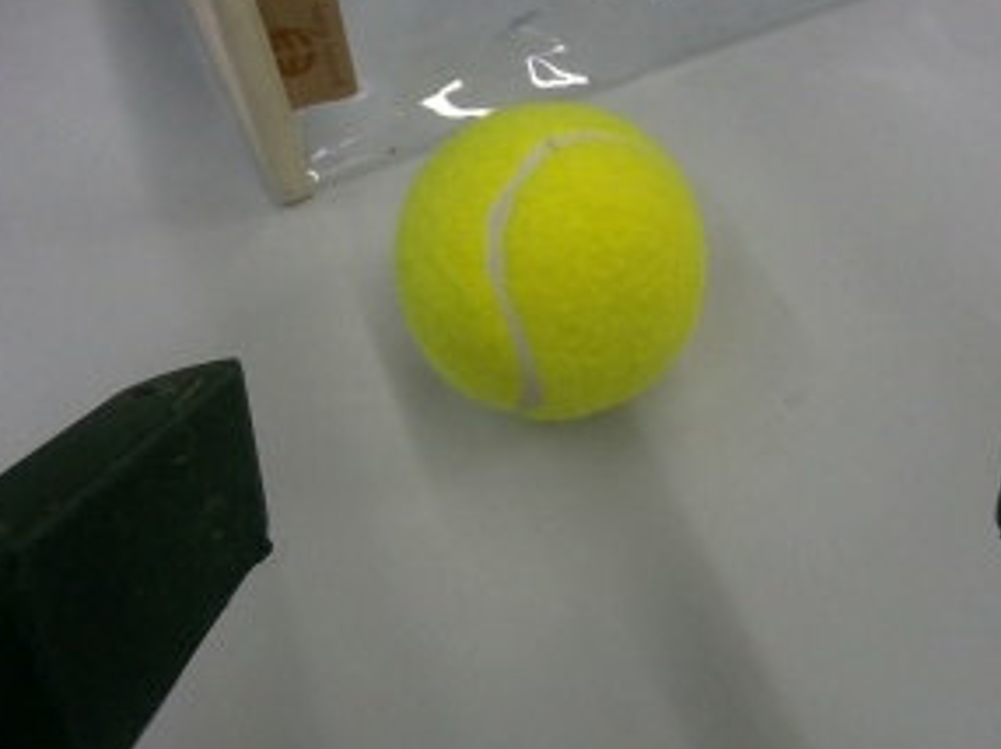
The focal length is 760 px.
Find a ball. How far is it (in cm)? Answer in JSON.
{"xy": [554, 257], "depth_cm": 13.3}
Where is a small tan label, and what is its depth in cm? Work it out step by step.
Pixel: (299, 40)
Edges: (275, 50), (343, 33)
Size in pixels = sqrt((343 - 275)**2 + (50 - 33)**2) = 70 px
Physical size ~ 1.6 cm
Distance from the camera = focal length * physical size / size in pixels = 760 * 1.6 / 70 = 17.4 cm
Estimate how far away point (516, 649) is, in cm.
16.4
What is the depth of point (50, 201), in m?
0.21
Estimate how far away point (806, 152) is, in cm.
22.0
